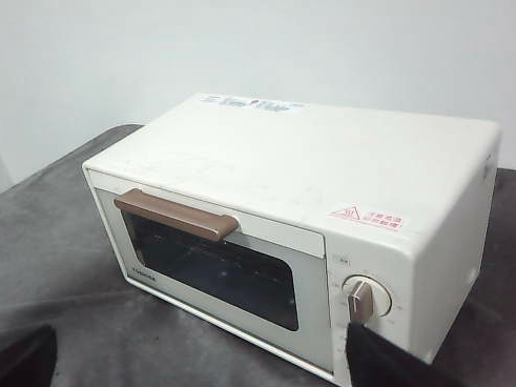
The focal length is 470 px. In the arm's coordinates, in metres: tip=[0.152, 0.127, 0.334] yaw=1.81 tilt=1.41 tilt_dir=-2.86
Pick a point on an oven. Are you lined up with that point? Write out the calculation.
Oven: at (308, 176)
Spot straight below the gripper: below the picture
Offset right in the picture ≈ 0.070 m
Offset up in the picture ≈ 0.274 m
Picture right, in the arm's axes = (cos(yaw), sin(yaw)) = (cos(1.81), sin(1.81)) = (-0.237, 0.972)
Picture up, in the arm's axes = (-sin(yaw), cos(yaw)) = (-0.972, -0.237)
Move = offset right × picture right + offset up × picture up = 0.070 × (-0.237, 0.972) + 0.274 × (-0.972, -0.237) = (-0.283, 0.003) m
Target = tip + move = (0.152, 0.127) + (-0.283, 0.003) = (-0.131, 0.130) m
Length of the move = √((-0.283)² + 0.003²) = 0.283 m
Lined up (within 0.02 m)? 0.283 ≥ 0.02, so no
